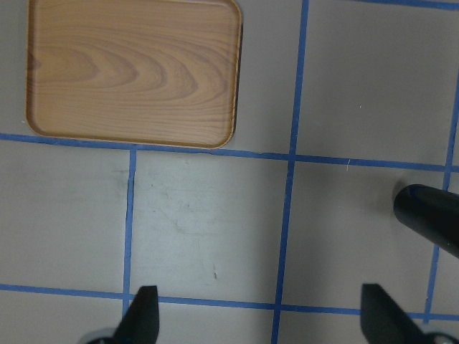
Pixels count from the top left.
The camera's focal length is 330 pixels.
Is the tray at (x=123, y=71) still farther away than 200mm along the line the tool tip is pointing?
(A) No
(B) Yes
B
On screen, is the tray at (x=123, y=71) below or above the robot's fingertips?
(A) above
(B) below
A
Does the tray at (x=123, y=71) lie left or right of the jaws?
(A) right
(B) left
B
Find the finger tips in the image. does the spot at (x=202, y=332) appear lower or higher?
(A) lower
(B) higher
A
